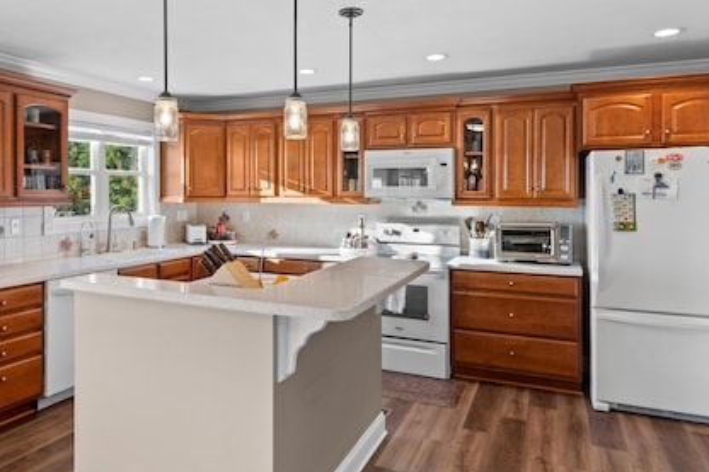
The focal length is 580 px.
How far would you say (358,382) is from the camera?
302 centimetres

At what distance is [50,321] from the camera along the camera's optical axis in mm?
3537

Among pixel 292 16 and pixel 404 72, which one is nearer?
pixel 292 16

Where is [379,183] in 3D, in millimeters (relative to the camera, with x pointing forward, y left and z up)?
(4989, -197, 446)

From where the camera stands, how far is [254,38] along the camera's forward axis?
3.59 m

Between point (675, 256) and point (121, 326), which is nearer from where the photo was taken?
point (121, 326)

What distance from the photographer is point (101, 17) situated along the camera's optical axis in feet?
10.2

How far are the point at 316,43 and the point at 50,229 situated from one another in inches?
99.1

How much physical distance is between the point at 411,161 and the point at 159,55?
213cm

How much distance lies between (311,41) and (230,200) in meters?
2.23

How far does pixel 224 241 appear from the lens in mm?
5768

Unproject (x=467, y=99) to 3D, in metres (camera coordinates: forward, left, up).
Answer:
(4.74, -0.88, 1.08)

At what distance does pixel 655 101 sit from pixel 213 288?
3.34 m

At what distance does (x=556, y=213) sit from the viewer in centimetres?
487

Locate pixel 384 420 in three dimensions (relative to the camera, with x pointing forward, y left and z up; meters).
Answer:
(3.50, -0.17, -1.11)

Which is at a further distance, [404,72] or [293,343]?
[404,72]

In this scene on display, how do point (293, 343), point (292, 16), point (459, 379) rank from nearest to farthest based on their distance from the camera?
point (293, 343)
point (292, 16)
point (459, 379)

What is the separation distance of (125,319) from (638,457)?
2.80 meters

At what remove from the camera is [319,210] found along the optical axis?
5667 millimetres

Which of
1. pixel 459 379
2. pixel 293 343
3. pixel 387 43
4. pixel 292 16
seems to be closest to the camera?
pixel 293 343

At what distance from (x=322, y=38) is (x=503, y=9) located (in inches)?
42.3

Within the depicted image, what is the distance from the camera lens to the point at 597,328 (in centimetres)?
405

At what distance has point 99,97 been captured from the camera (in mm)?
4788
